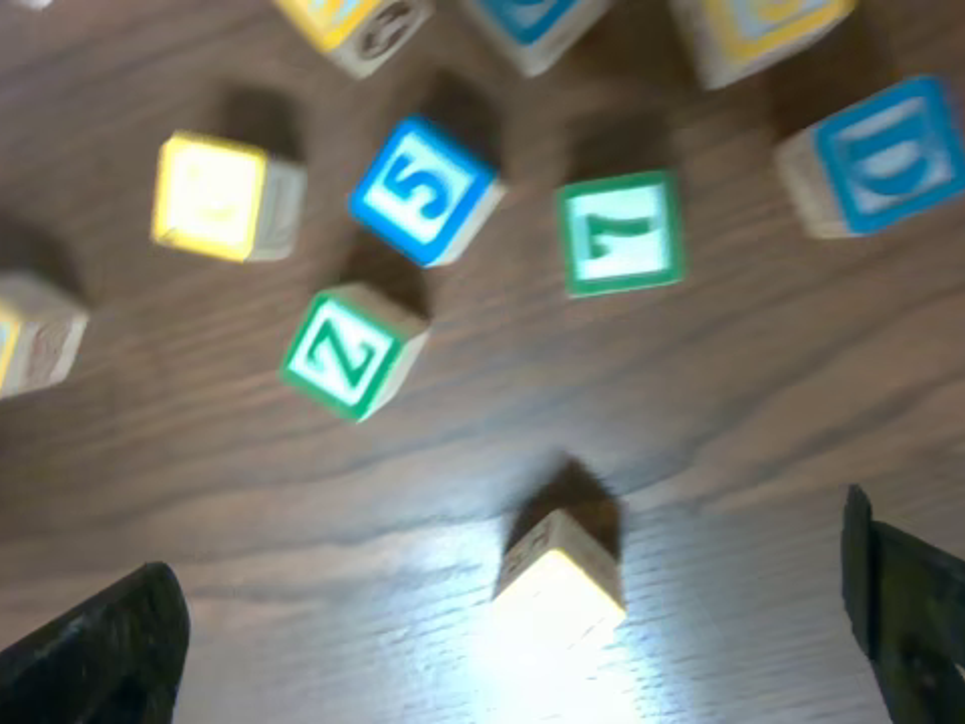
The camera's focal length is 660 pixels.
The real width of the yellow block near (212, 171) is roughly 0.032 metres.
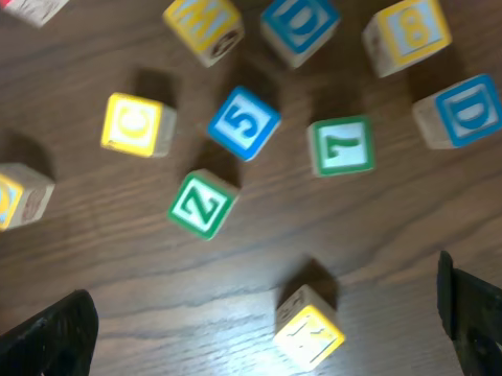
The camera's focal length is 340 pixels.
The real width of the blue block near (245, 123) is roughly 0.031 metres.
